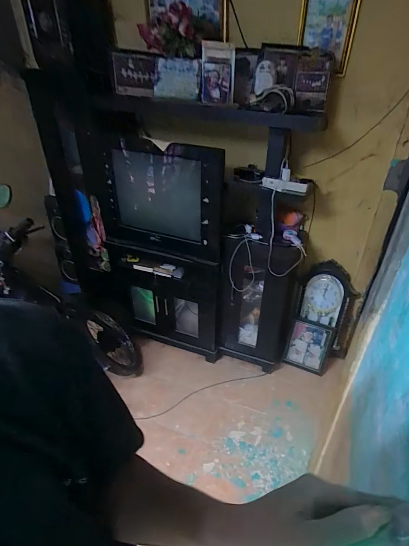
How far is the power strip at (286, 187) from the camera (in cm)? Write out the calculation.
Edge pixels: (261, 182), (309, 190)
Real size ≈ 24.0 cm
Size in the image = √((309 - 261)² + (190 - 182)²) = 49 px
Focal length ≈ 300 px
Distance from the camera = focal length · real size / size in the image = 300 · 24.0 / 49 = 146.9 cm
